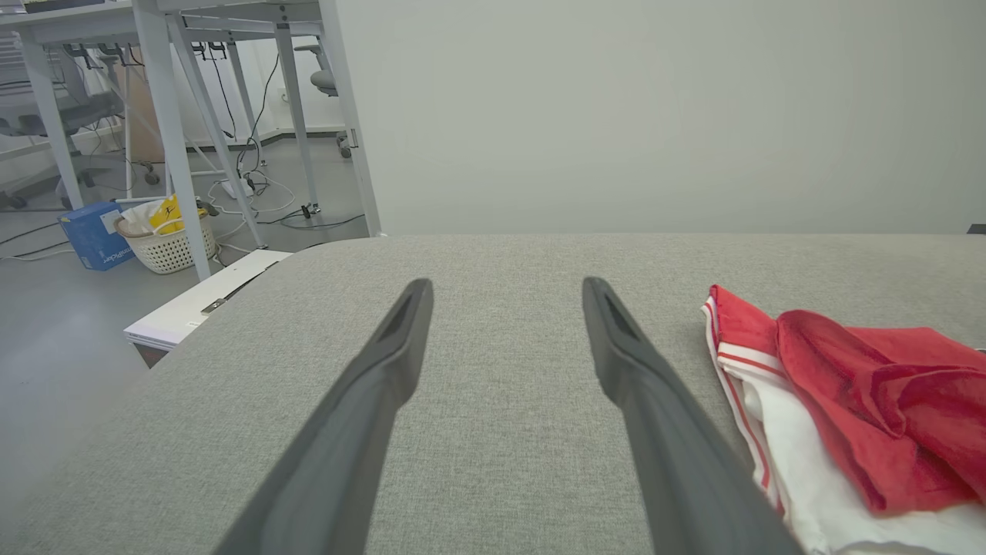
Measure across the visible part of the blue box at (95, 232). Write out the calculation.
Physical size ≈ 22.5 cm
Endpoints: (86, 206), (109, 268)
Size in the image = sqrt((109 - 86)^2 + (268 - 206)^2) = 66 px
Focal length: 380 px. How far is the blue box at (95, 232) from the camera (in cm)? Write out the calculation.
Distance from the camera = focal length * physical size / size in the image = 380 * 22.5 / 66 = 129.5 cm
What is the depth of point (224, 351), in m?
0.330
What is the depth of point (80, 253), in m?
1.269
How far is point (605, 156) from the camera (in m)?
0.658
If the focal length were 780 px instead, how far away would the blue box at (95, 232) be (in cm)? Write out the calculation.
Distance from the camera = focal length * physical size / size in the image = 780 * 22.5 / 66 = 265.9 cm
